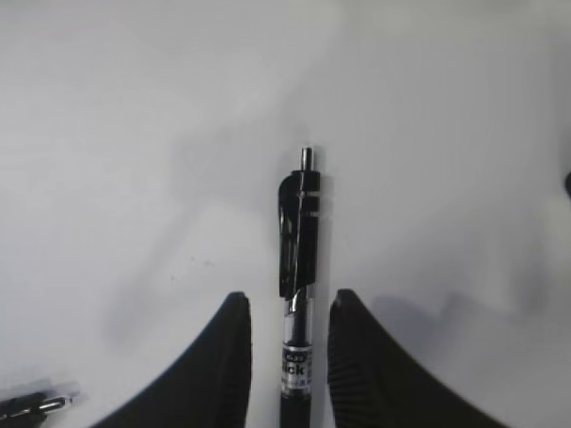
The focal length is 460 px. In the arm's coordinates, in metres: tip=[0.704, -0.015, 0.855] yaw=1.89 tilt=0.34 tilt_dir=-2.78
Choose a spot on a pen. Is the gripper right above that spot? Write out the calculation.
Pen: at (299, 188)
Spot straight below the gripper: (286, 262)
Error right in the image: about 0.005 m
Error up in the image: about 0.028 m
Image right, in the arm's axes = (cos(yaw), sin(yaw)) = (cos(1.89), sin(1.89)) = (-0.314, 0.949)
Image up, in the arm's axes = (-sin(yaw), cos(yaw)) = (-0.949, -0.314)
Move = error right * image right + error up * image up = 0.005 * (-0.314, 0.949) + 0.028 * (-0.949, -0.314) = (-0.028, -0.004) m
New position = tip + move = (0.704, -0.015) + (-0.028, -0.004) = (0.676, -0.019) m
Length of the move = sqrt((-0.028)^2 + (-0.004)^2) = 0.028 m
Lined up (within 0.02 m)? 0.028 >= 0.02, so no
